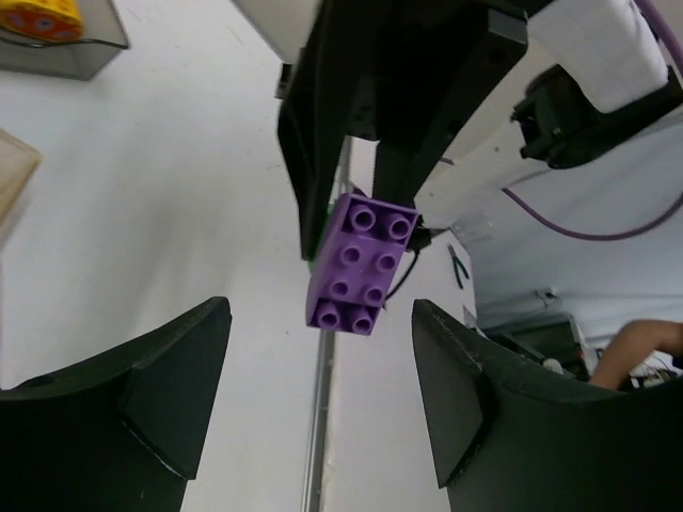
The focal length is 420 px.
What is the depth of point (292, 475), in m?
0.45
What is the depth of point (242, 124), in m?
0.56
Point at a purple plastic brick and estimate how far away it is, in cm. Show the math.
Location: (368, 232)
Edge pixels: (332, 330), (379, 202)
Size in pixels = sqrt((379 - 332)^2 + (330 - 202)^2) = 136 px
Real size: about 6.0 cm
Depth = focal length * real size / size in pixels = 420 * 6.0 / 136 = 18.5 cm
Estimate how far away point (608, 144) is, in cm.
41.3
